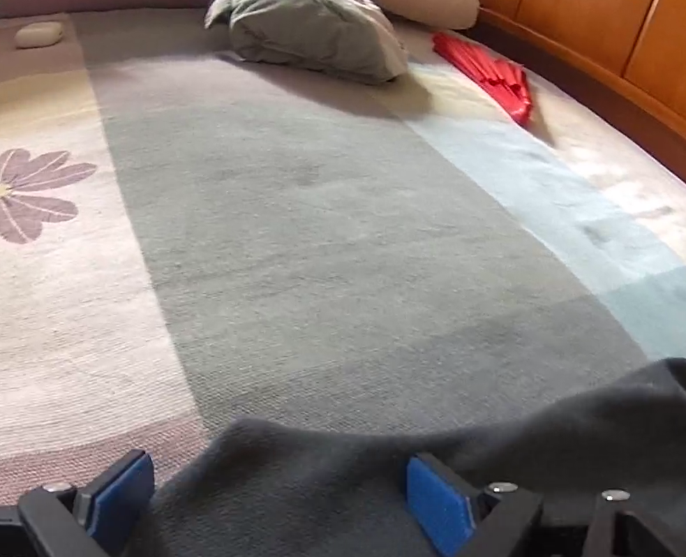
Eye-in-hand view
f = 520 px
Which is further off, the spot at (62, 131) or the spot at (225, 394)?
Given the spot at (62, 131) and the spot at (225, 394), the farther one from the lens is the spot at (62, 131).
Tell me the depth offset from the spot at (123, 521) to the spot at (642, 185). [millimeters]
The distance from the camera to the spot at (642, 185) exceeds that to the spot at (123, 521) by 397 mm.
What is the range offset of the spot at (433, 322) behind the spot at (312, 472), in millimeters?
In this image, the spot at (433, 322) is behind the spot at (312, 472) by roughly 94 mm.
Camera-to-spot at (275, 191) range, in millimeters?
From the viewpoint of this photo, the spot at (275, 191) is 289 mm away.
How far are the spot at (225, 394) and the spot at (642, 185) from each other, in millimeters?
The segment joining the spot at (225, 394) and the spot at (642, 185) has a length of 527 mm.
